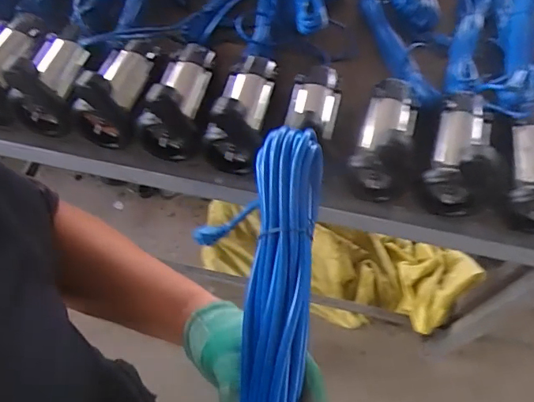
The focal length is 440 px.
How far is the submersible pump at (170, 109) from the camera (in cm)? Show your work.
Edge pixels: (188, 43), (161, 159)
Physical span ≈ 22.7 cm
Apparent span = sqrt((188 - 161)^2 + (159 - 43)^2) = 119 px
Distance from the camera = focal length * physical span / apparent span = 440 * 22.7 / 119 = 83.9 cm
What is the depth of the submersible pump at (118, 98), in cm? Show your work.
Edge pixels: (141, 39), (100, 146)
Physical span ≈ 22.0 cm
Apparent span = sqrt((141 - 100)^2 + (146 - 39)^2) = 115 px
Distance from the camera = focal length * physical span / apparent span = 440 * 22.0 / 115 = 84.2 cm
